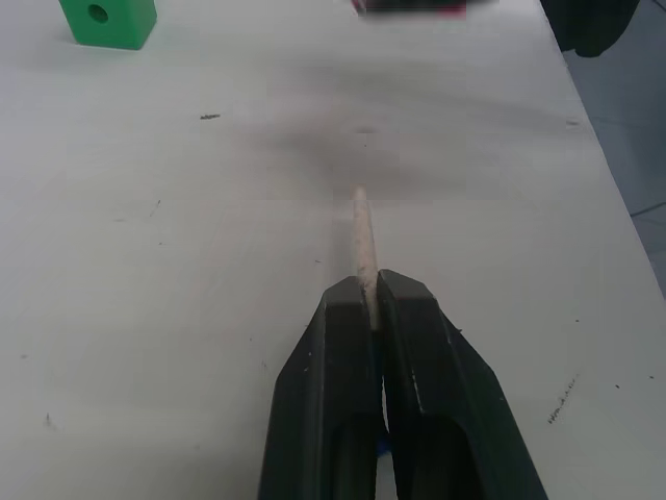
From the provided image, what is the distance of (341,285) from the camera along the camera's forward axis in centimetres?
8.8

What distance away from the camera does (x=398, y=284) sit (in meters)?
0.086

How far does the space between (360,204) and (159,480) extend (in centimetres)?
9.2

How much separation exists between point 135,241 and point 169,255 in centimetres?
1.2

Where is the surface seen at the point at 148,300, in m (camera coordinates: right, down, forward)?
(-0.051, 0.014, 0.113)

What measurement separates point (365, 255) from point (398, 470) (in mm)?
56

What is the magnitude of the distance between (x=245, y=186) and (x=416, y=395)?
0.100 metres

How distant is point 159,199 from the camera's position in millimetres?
134

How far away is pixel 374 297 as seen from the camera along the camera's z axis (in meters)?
0.095

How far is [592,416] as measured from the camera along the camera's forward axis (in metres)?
0.106

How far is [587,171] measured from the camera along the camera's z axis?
163 millimetres

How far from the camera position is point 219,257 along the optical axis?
12.3cm

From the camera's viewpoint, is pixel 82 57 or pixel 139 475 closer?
pixel 139 475

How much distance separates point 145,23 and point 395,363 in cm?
19.3

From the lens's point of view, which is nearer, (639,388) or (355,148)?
(639,388)

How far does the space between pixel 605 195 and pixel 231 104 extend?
0.493ft

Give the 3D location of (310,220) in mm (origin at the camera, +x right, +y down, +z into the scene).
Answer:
(-7, -9, 133)

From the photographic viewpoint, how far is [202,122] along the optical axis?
0.158 meters

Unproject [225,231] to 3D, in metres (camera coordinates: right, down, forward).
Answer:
(-0.034, -0.005, 0.128)

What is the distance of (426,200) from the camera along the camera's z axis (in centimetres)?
14.3

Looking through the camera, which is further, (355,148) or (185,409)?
(355,148)
